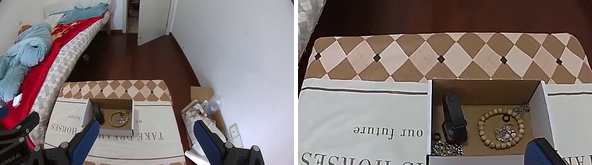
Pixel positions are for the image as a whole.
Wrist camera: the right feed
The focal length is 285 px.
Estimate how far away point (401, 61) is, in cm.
53.2
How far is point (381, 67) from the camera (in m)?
0.52
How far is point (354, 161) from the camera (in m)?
0.41
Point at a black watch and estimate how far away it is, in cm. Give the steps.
Position in the image: (453, 118)
Endpoints: (454, 93), (454, 144)
Size in the image = 144 − 93 = 51 px
Real size ≈ 7.8 cm
Distance from the camera = focal length × real size ÷ size in the image = 285 × 7.8 ÷ 51 = 43.6 cm
